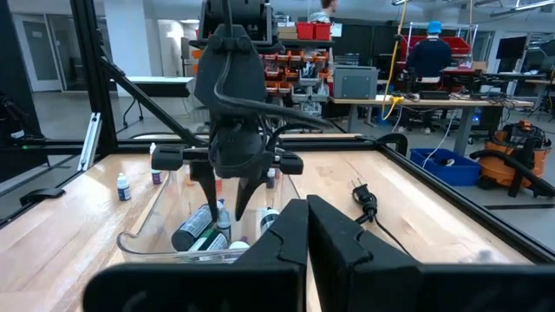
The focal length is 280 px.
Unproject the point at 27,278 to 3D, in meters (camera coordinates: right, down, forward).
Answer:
(-0.276, 0.132, 0.305)

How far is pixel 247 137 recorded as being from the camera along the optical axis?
0.274m

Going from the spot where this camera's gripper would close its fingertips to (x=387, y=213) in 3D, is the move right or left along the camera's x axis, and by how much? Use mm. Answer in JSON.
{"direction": "right", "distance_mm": 167}

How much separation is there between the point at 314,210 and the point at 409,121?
394.7 cm

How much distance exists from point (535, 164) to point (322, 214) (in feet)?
9.875

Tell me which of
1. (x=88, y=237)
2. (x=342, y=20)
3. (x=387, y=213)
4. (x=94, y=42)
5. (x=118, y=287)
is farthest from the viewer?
(x=342, y=20)

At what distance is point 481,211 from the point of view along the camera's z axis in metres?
0.437

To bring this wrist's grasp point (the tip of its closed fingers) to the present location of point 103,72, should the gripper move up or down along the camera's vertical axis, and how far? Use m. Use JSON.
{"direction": "up", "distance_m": 0.215}

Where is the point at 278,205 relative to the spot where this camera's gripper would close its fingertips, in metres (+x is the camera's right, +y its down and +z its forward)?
(-0.010, 0.061, 0.362)

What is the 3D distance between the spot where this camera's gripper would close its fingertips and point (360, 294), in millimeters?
56

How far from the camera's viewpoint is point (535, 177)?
220.9cm

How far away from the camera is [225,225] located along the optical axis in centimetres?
37.0

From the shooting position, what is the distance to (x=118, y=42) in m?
4.145

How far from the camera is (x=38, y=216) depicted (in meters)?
0.422

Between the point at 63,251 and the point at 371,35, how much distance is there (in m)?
4.247

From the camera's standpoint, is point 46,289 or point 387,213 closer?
point 46,289

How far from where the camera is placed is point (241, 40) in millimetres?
235

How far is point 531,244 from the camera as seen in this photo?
14.35 inches

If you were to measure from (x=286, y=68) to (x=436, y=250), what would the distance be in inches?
79.21

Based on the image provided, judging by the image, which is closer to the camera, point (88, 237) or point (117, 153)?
point (88, 237)

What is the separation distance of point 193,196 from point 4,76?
93.12 inches

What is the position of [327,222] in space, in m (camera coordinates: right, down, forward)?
(0.014, 0.018, 0.080)

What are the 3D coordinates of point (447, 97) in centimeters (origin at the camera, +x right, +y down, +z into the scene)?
(154.8, -56.1, 255.8)

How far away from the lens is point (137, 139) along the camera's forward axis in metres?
0.749

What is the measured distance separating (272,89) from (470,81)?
8.637 ft

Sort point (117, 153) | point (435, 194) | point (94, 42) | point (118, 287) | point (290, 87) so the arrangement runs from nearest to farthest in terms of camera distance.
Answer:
point (118, 287)
point (435, 194)
point (94, 42)
point (117, 153)
point (290, 87)
